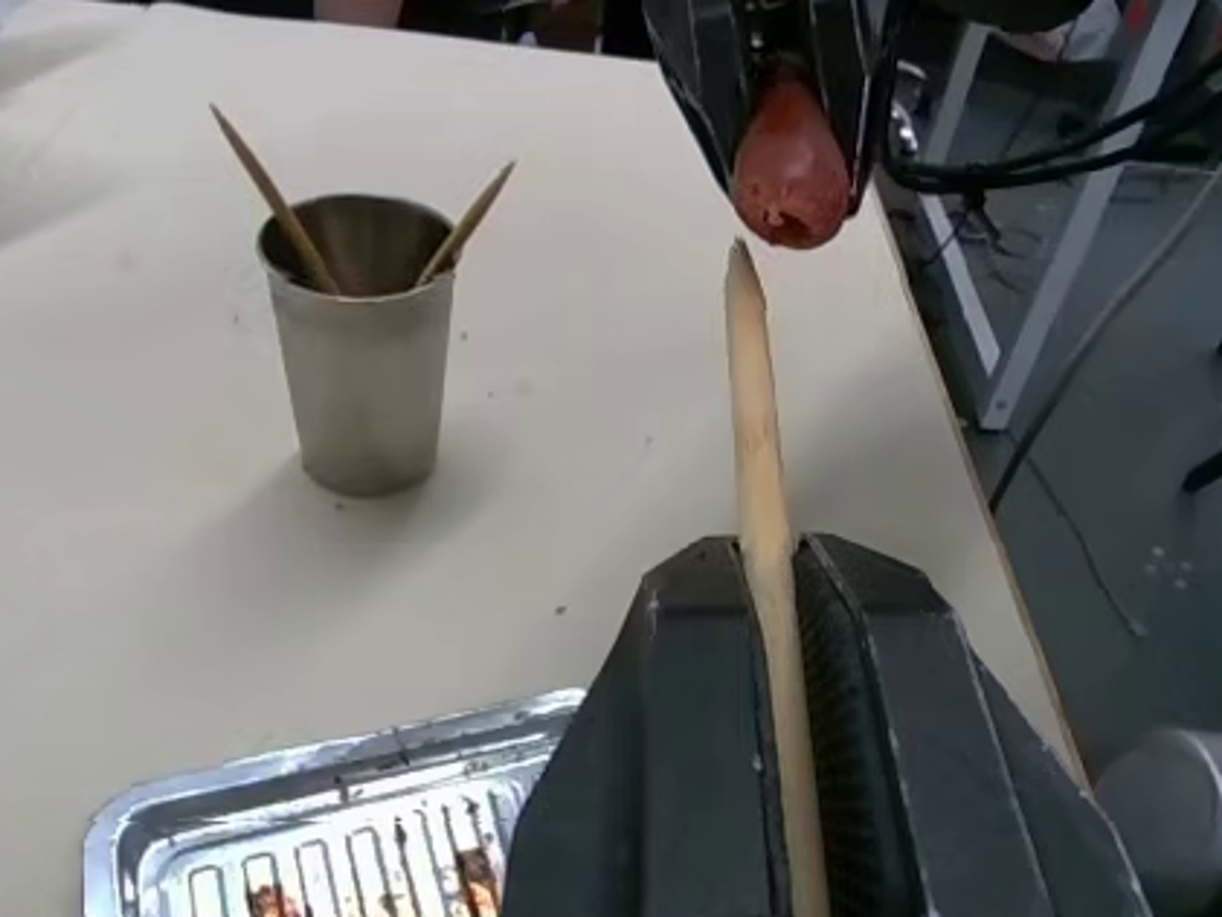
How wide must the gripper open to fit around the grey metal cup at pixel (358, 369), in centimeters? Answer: 5.1
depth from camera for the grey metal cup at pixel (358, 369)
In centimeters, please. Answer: 35.4
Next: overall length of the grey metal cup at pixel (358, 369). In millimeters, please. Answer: 98
